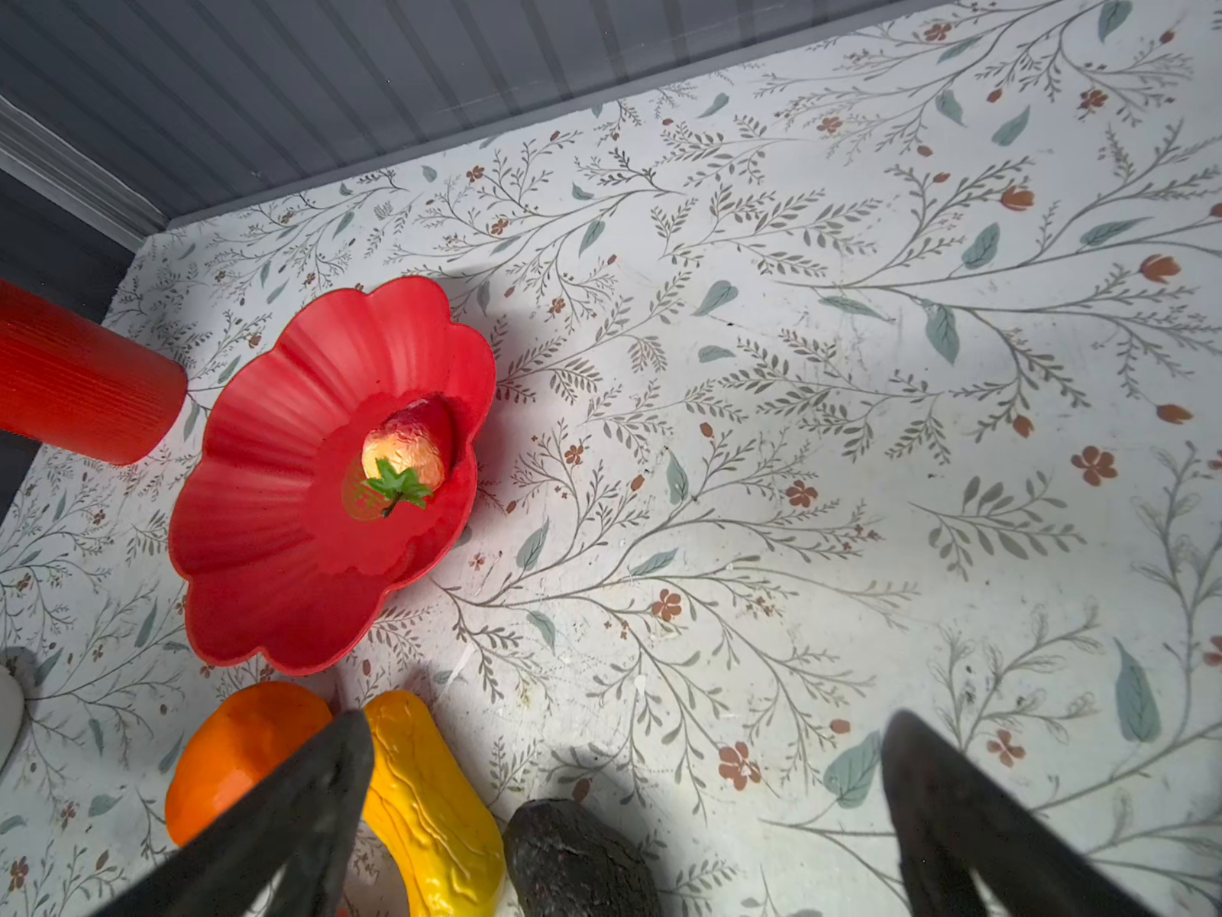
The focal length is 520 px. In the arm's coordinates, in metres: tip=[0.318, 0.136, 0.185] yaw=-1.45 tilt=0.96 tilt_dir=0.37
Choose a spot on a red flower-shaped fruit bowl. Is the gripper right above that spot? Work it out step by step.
Red flower-shaped fruit bowl: pixel (290, 555)
Going straight down, the gripper lands at: (743, 722)
Gap right in the image ≈ -0.304 m
Gap up in the image ≈ 0.098 m
Image right, in the arm's axes = (cos(yaw), sin(yaw)) = (cos(-1.45), sin(-1.45)) = (0.121, -0.993)
Image up, in the arm's axes = (-sin(yaw), cos(yaw)) = (0.993, 0.121)
Move = gap right × image right + gap up × image up = -0.304 × (0.121, -0.993) + 0.098 × (0.993, 0.121) = (0.061, 0.314) m
Target = tip + move = (0.318, 0.136) + (0.061, 0.314) = (0.379, 0.450) m
Distance to move = √(0.061² + 0.314²) = 0.320 m
Lined up (within 0.02 m)? 0.320 ≥ 0.02, so no
